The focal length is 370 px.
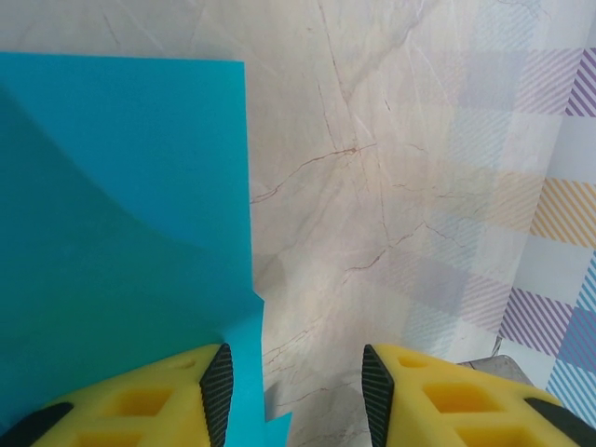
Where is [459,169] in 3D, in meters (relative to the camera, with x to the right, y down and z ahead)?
(0.093, -0.031, 0.203)

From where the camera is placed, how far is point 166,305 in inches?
3.00

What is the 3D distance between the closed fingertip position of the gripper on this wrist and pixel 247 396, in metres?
0.02

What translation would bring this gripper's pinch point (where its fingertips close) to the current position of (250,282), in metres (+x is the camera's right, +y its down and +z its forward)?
(-0.012, -0.020, 0.002)

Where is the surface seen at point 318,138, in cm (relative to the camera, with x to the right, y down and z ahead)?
(0.7, -2.4, 10.3)

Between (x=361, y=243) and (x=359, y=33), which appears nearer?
(x=359, y=33)

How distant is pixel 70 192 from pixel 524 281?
63.6 centimetres

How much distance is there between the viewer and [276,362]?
117 millimetres

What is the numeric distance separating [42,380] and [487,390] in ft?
0.26

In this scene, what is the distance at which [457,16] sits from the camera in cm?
15.0

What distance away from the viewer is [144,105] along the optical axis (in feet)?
0.21

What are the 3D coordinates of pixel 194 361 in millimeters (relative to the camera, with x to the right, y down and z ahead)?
(-21, 30, 79)

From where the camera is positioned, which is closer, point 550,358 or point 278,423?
point 278,423

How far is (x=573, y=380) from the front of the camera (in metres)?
0.53

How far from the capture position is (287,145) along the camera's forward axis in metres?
0.09

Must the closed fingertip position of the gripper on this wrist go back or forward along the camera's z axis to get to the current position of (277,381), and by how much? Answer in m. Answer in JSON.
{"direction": "forward", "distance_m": 0.028}

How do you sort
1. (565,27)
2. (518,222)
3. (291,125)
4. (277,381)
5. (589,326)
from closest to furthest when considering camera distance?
(291,125)
(277,381)
(565,27)
(518,222)
(589,326)

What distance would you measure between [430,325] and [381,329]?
84 mm

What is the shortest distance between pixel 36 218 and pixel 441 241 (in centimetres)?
20.3

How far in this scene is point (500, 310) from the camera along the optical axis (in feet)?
1.59

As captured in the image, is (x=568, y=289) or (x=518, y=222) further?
(x=568, y=289)

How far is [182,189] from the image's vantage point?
72mm

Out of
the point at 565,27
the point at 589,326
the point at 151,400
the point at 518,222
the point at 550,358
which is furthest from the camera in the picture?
the point at 550,358

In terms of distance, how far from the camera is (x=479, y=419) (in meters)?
0.06

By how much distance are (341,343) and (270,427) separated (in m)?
0.04

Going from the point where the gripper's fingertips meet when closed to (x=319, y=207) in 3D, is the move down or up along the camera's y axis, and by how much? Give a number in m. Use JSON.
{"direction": "up", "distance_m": 0.041}

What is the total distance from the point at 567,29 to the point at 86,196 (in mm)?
427
